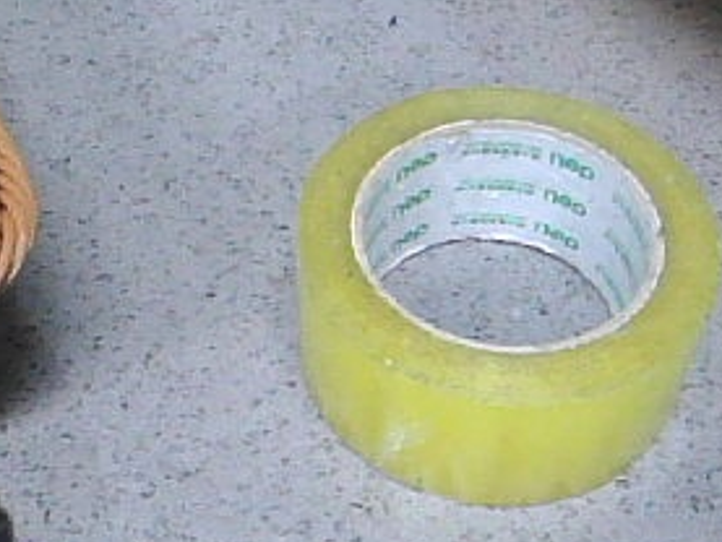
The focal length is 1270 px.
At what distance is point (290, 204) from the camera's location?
401 millimetres

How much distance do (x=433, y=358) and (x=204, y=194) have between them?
127 mm

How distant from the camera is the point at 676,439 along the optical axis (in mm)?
347

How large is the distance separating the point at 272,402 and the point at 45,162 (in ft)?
0.384

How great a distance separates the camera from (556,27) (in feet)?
1.495

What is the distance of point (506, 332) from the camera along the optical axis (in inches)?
14.62

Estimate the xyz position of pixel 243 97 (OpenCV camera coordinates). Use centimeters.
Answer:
(-3.9, -5.8, 43.1)

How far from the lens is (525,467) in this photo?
0.317 meters

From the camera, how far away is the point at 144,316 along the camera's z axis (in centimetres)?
37.0

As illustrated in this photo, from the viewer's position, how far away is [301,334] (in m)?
0.368

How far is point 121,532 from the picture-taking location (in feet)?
1.069

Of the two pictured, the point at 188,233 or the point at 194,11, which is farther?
the point at 194,11

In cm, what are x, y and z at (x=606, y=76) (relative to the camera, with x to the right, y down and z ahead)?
(8.5, -6.7, 43.9)

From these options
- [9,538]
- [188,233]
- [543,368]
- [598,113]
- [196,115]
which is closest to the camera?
[9,538]

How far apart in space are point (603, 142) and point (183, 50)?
16.4 cm

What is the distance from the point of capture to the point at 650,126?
0.424 m

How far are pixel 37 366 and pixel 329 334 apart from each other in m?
0.092

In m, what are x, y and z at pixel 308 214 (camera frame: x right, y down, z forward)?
(-0.014, -0.015, 0.332)

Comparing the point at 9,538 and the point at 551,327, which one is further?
the point at 551,327

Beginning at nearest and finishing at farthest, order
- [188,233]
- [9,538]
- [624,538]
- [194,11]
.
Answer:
[9,538]
[624,538]
[188,233]
[194,11]

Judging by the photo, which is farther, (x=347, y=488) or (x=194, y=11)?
(x=194, y=11)

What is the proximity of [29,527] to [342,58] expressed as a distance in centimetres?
19.8

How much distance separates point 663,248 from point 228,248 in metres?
0.133
